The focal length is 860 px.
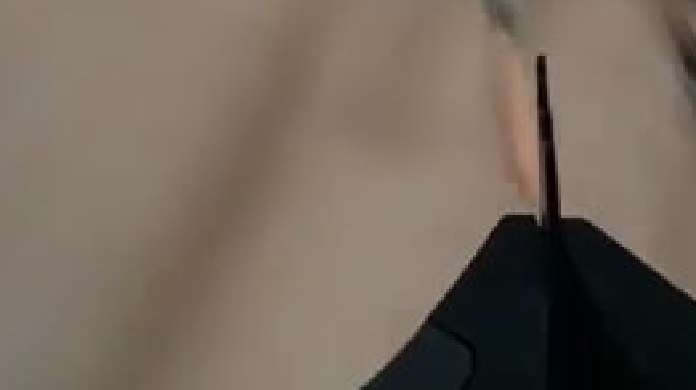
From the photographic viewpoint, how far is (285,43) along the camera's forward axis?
1.752 ft

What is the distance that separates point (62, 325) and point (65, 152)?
9.1cm

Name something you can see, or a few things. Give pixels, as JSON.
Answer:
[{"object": "thin dark fork", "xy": [540, 136]}]

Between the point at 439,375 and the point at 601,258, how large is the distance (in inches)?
1.23

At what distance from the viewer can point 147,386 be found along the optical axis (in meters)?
0.428

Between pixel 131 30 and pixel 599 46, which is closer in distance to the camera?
pixel 131 30

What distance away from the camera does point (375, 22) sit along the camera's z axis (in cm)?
56.2

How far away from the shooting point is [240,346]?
0.446 meters

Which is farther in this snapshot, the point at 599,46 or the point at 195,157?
the point at 599,46

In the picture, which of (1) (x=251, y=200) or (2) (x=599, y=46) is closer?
(1) (x=251, y=200)

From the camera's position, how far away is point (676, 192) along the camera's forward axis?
0.568 m

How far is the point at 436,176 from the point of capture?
521 mm

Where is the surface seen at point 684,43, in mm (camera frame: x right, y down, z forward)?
(262, -117, 634)

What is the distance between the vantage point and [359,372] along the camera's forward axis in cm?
45.6

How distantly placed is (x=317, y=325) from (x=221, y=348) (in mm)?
50

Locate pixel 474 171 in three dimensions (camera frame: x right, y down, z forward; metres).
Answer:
(0.079, -0.015, 0.530)

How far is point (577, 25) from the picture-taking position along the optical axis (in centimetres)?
61.3

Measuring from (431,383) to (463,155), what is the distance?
47.4cm
